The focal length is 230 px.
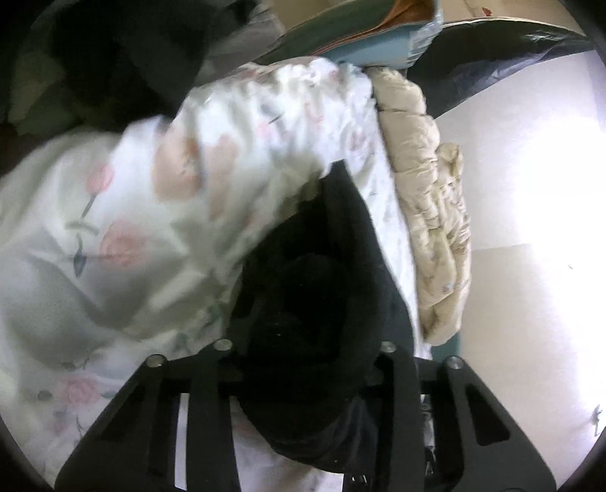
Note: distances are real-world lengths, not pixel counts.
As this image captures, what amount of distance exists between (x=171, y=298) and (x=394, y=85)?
71.9 cm

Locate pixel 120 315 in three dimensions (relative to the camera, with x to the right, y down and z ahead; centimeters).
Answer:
(-7.2, 2.9, 6.7)

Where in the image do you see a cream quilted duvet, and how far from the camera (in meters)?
(428, 196), 0.651 meters

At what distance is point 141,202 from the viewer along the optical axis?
0.074 m

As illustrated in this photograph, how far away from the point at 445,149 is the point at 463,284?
0.537 meters

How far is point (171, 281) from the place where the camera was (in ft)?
0.293

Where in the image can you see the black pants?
(303, 302)

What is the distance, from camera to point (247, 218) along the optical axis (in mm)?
136

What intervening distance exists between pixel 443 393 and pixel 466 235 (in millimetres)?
1069

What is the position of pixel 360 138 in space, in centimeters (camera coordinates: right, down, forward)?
(9.6, -17.6, 35.7)

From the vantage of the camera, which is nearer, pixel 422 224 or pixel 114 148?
pixel 114 148

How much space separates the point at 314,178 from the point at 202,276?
14.6 centimetres

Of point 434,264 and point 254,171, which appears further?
point 434,264

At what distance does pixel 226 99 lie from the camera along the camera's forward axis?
0.361 feet

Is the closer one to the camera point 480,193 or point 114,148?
point 114,148

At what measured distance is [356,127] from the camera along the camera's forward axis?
13.38 inches

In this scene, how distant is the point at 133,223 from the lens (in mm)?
71

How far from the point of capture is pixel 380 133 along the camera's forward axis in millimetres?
594

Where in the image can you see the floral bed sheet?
(94, 226)

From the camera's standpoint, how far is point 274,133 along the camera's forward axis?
0.153 m
